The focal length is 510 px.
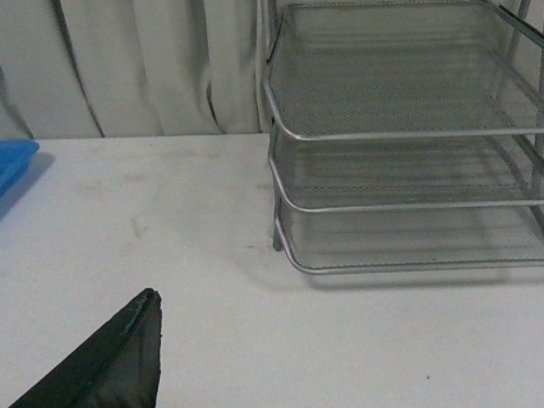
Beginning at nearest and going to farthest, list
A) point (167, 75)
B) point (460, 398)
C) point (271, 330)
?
1. point (460, 398)
2. point (271, 330)
3. point (167, 75)

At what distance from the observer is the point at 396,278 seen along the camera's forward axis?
482 millimetres

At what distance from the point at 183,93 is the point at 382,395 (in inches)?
18.72

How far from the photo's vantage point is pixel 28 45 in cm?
67.8

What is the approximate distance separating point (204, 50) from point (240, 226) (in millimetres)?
257

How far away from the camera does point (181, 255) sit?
53.3 centimetres

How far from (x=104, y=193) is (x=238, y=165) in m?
0.17

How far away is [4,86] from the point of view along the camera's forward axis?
28.94 inches

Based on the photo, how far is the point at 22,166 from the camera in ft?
2.19

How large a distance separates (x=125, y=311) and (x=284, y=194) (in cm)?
33.0

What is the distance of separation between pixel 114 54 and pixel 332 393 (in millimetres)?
518

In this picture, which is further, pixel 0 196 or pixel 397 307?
pixel 0 196

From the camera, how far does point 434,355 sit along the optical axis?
40.6 centimetres

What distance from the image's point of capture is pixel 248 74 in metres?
0.68

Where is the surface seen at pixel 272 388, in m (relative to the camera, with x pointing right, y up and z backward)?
(0.001, -0.140, -0.395)

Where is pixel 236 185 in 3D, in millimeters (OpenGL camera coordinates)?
(-43, 24, -636)

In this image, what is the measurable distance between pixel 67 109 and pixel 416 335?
1.898 ft

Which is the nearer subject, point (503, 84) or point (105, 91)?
point (503, 84)

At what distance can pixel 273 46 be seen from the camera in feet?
1.58

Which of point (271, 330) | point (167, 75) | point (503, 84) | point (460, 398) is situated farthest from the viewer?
point (167, 75)

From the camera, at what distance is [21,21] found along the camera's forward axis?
2.158ft

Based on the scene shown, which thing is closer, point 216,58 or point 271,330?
point 271,330

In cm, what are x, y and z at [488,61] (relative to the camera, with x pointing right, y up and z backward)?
(28.2, 18.6, -63.5)
